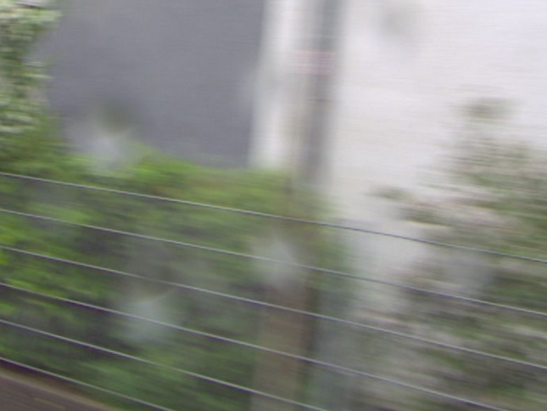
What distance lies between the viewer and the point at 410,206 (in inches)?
182

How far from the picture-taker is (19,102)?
589cm

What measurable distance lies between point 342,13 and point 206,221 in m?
2.15

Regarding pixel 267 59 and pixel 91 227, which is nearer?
pixel 91 227

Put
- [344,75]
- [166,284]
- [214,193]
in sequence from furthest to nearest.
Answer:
[344,75]
[214,193]
[166,284]

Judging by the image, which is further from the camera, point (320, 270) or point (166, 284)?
point (166, 284)

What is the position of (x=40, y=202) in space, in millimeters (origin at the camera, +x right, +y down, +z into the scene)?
(-1388, -16, 4853)

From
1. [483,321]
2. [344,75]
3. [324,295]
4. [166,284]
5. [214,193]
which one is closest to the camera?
[483,321]

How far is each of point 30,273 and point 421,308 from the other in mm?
2142

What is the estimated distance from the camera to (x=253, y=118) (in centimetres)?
617

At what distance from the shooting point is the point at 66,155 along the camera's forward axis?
575 centimetres

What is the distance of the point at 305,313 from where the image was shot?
4739 mm

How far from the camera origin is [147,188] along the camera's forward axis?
15.3 feet

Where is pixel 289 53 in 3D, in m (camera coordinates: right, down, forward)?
(0.11, -1.06, 6.06)

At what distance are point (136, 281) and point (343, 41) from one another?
2305 millimetres

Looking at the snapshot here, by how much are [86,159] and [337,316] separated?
2103mm

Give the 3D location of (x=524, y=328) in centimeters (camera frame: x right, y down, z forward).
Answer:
(104, 49, 369)

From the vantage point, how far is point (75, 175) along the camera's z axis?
18.5 feet

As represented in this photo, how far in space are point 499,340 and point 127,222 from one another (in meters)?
1.95

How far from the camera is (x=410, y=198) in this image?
18.7ft

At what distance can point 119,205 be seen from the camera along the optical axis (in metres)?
4.53

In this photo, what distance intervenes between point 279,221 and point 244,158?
1746 mm

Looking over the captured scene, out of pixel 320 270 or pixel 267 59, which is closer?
pixel 320 270
